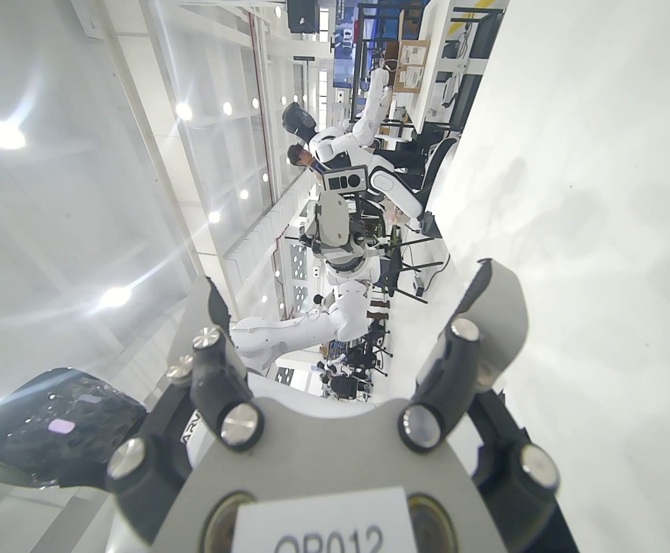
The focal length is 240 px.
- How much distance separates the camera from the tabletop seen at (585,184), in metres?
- 0.197 m.
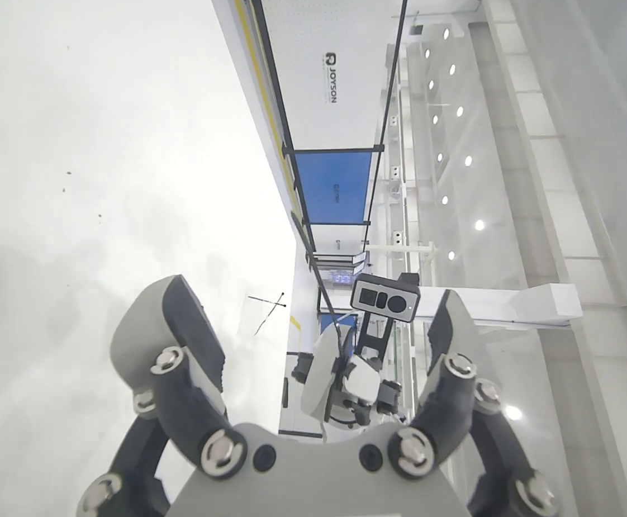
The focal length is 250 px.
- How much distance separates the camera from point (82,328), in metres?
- 0.162 m.
